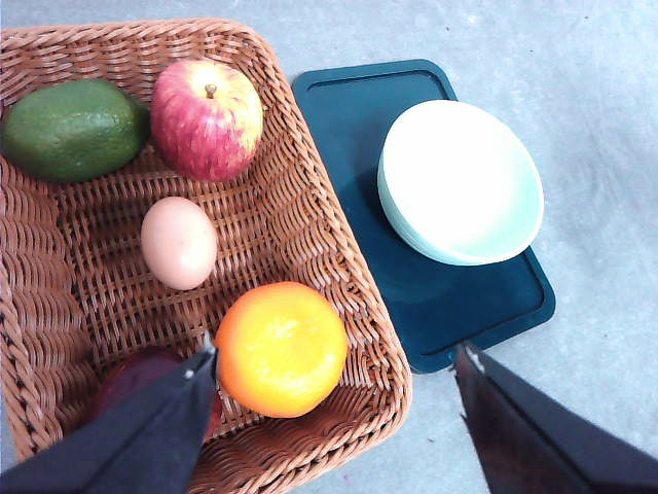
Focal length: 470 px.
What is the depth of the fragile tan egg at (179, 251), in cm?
29.6
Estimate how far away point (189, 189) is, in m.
0.334
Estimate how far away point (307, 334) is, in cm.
26.3
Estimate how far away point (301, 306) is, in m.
0.270
